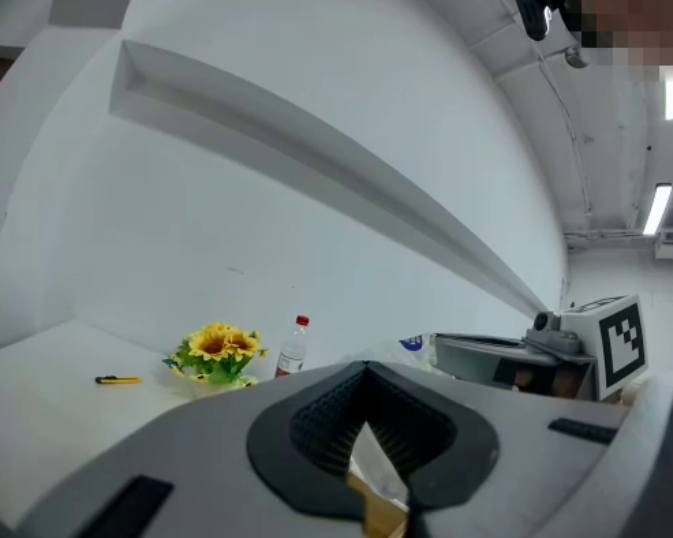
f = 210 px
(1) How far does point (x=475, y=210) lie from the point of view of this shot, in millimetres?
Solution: Along the camera's viewing axis, point (x=475, y=210) is 781 millimetres out.
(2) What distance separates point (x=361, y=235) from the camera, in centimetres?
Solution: In camera coordinates, point (x=361, y=235) has a depth of 71.1 centimetres.
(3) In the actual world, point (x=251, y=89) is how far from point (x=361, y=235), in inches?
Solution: The actual distance between point (x=251, y=89) and point (x=361, y=235) is close to 21.4 inches.
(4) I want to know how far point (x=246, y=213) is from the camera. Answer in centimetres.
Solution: From where the picture was taken, point (x=246, y=213) is about 55.3 centimetres away.
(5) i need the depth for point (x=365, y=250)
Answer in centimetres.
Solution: The estimated depth of point (x=365, y=250) from the camera is 72.2 centimetres.
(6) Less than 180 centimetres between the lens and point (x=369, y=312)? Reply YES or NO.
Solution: YES
